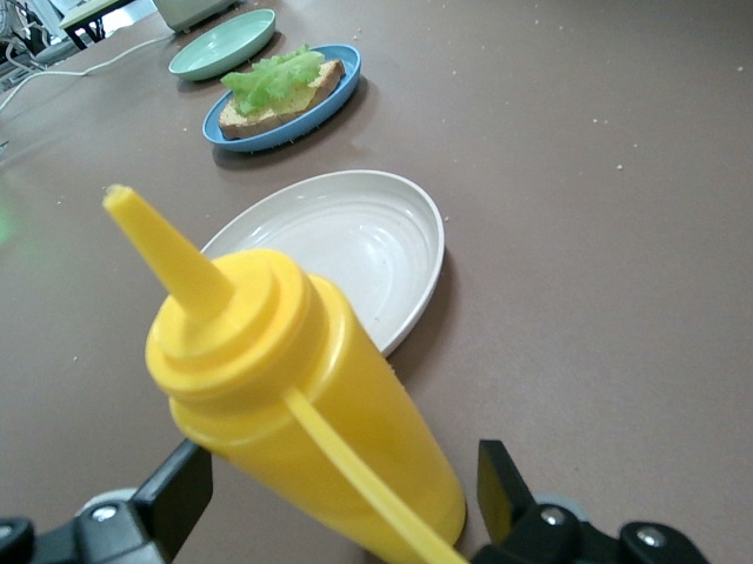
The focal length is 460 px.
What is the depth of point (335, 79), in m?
0.512
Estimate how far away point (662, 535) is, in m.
0.095
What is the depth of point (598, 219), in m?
0.271
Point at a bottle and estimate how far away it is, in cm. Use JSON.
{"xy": [313, 401], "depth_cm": 8.9}
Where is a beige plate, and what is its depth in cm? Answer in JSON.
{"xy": [341, 247], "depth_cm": 32.9}
